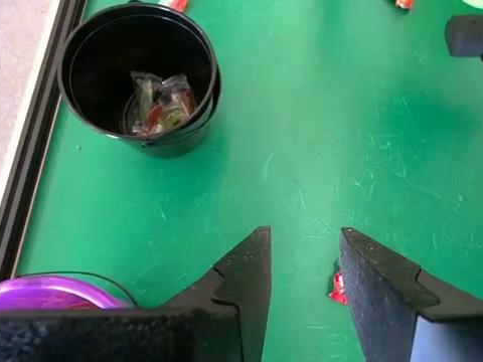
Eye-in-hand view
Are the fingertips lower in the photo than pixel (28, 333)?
no

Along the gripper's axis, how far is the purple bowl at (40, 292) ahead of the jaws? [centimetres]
~10.5 centimetres

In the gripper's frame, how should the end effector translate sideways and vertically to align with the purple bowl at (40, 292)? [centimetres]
19.0 centimetres to the left; 10.5 centimetres down

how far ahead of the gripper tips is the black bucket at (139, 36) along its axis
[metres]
~0.292 metres

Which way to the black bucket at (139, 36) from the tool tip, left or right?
left

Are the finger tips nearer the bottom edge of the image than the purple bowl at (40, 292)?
no

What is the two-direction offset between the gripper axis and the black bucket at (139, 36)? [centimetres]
16.3 centimetres to the left; 8.6 centimetres up

